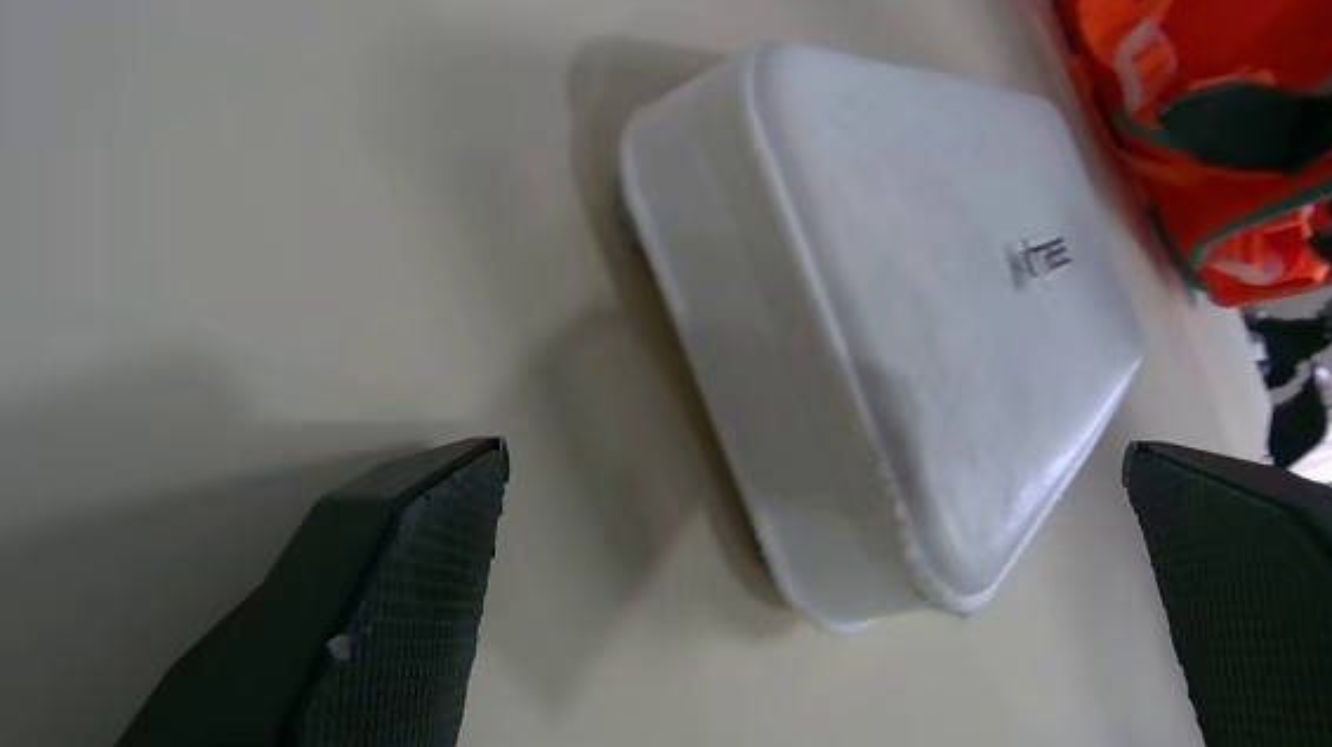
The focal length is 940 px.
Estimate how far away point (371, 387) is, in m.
0.096
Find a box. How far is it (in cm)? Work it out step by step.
Pixel: (897, 293)
Endpoints: (802, 45), (1010, 568)
Apparent span = sqrt((1010 - 802)^2 + (568 - 45)^2) = 563 px
Physical span ≈ 7.5 cm
Depth = focal length * physical span / apparent span = 940 * 7.5 / 563 = 12.5 cm
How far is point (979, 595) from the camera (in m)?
0.120
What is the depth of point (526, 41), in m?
0.126
